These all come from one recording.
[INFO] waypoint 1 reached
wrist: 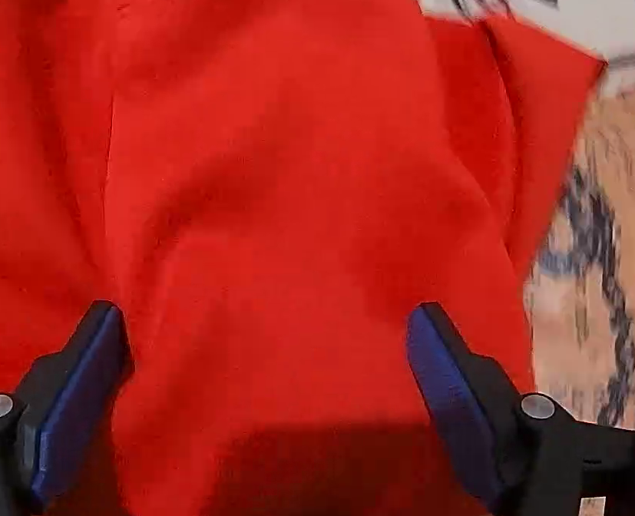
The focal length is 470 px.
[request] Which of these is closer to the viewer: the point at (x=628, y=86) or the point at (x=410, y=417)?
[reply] Of the point at (x=628, y=86) and the point at (x=410, y=417), the camera is closer to the point at (x=410, y=417).
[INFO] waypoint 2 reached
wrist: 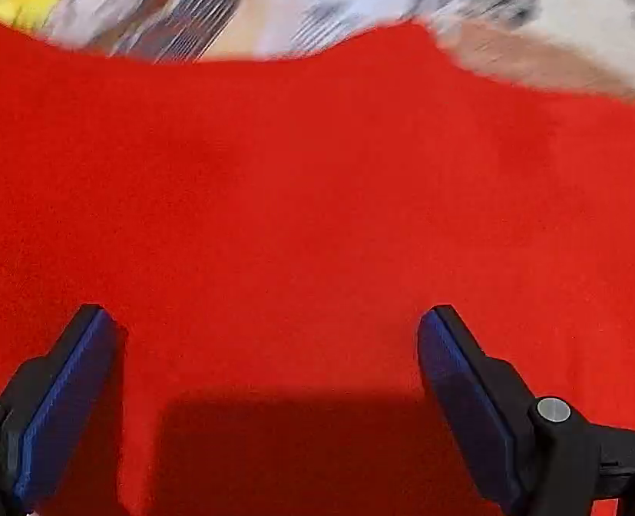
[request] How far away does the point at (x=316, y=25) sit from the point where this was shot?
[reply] The point at (x=316, y=25) has a depth from the camera of 28.7 centimetres.
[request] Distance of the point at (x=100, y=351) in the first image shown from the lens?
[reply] The estimated depth of the point at (x=100, y=351) in the first image shown from the camera is 9.1 centimetres.
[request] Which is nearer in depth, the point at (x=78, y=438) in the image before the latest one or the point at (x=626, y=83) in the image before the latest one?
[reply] Comparing the point at (x=78, y=438) in the image before the latest one with the point at (x=626, y=83) in the image before the latest one, the nearer to the camera is the point at (x=78, y=438) in the image before the latest one.
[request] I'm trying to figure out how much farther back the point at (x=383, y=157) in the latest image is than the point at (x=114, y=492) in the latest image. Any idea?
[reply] The camera's distance to the point at (x=383, y=157) in the latest image is greater than its distance to the point at (x=114, y=492) in the latest image by 4.6 centimetres.
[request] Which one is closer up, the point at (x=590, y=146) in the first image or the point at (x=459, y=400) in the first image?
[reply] Of the point at (x=590, y=146) in the first image and the point at (x=459, y=400) in the first image, the shallower in depth is the point at (x=459, y=400) in the first image.
